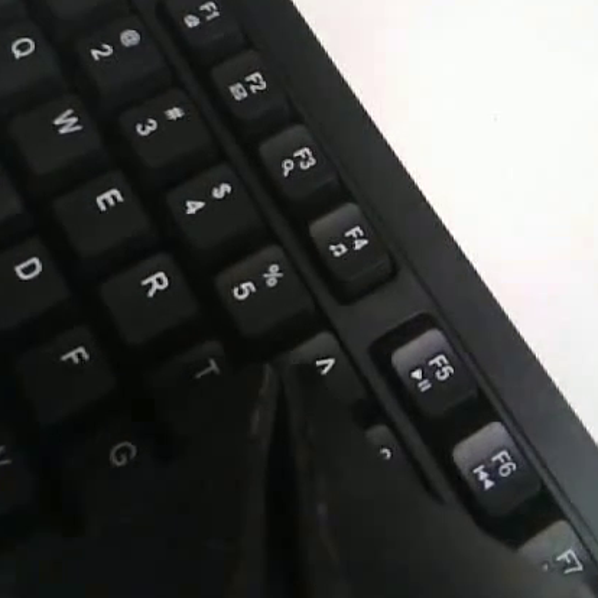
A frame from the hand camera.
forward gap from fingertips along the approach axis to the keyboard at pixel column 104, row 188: 1.3 inches
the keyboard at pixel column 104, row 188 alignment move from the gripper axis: left: 1.3 inches, then up: 1.5 inches
